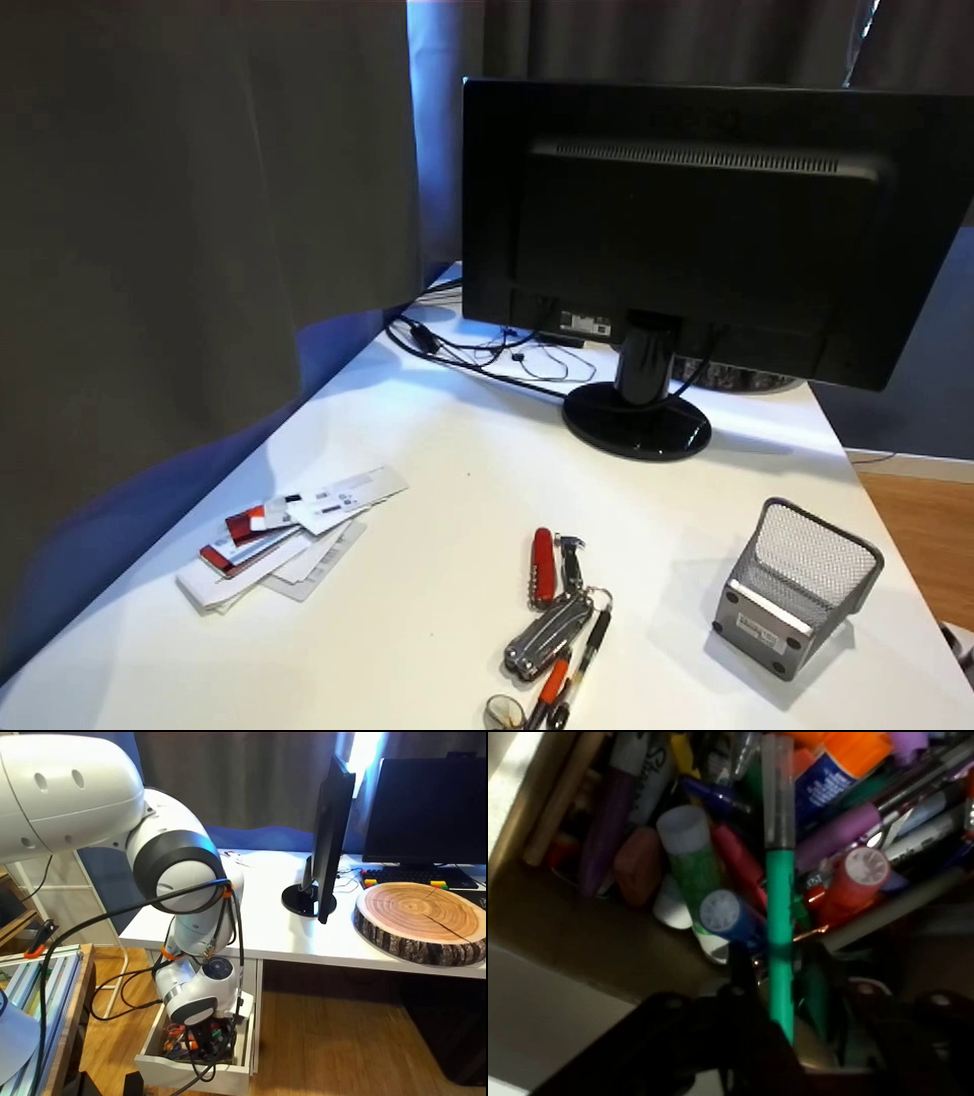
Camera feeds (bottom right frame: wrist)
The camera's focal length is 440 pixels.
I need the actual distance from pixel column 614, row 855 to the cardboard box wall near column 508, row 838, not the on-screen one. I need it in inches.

2.0 in

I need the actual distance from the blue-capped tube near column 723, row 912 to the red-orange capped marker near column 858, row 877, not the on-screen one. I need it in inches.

2.2 in

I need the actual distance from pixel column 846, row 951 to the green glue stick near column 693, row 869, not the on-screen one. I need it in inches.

3.6 in

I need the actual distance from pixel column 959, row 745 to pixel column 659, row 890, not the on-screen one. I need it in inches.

5.4 in

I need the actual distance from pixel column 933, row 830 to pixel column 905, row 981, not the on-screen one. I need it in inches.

3.0 in

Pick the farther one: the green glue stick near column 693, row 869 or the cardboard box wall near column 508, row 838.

The green glue stick

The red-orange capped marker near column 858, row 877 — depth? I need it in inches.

7.1 in

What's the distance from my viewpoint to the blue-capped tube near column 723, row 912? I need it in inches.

6.6 in

